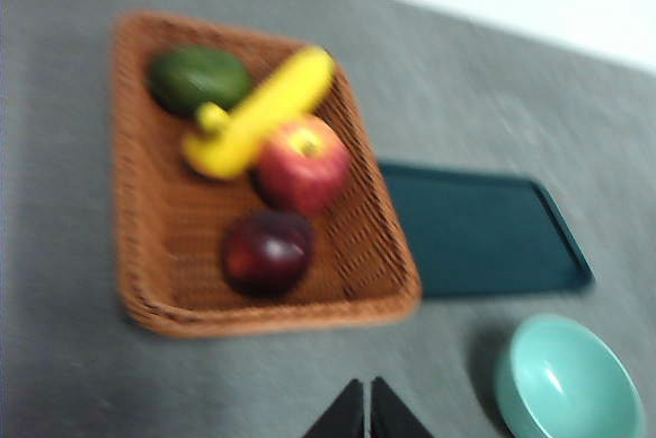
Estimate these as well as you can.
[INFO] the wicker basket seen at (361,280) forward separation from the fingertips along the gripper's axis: 0.26 m
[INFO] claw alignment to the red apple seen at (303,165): Left: 0.05 m, then up: 0.01 m
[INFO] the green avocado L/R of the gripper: Left
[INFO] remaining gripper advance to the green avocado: 0.33 m
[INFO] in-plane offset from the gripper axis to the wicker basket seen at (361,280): Left: 0.01 m, then down: 0.08 m
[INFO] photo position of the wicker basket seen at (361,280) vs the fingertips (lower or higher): Higher
